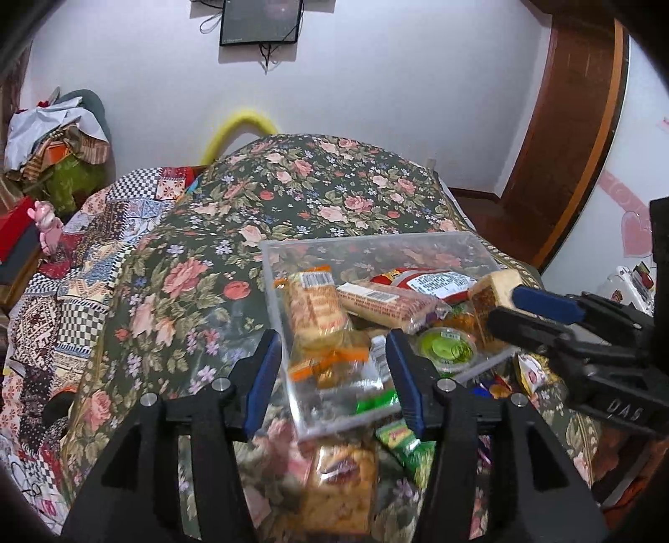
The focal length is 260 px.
Query: Figure out whether the spot at pixel 525,273 or the spot at pixel 174,211 is nearer the camera.
A) the spot at pixel 174,211
B) the spot at pixel 525,273
Result: B
Query: Figure out whether the spot at pixel 405,463 or the spot at pixel 544,175 is nearer the camera.
A) the spot at pixel 544,175
B) the spot at pixel 405,463
Result: B
Query: Figure out whether the spot at pixel 391,94 or the spot at pixel 401,141 is nearer the camera.
A) the spot at pixel 401,141
B) the spot at pixel 391,94
Result: B
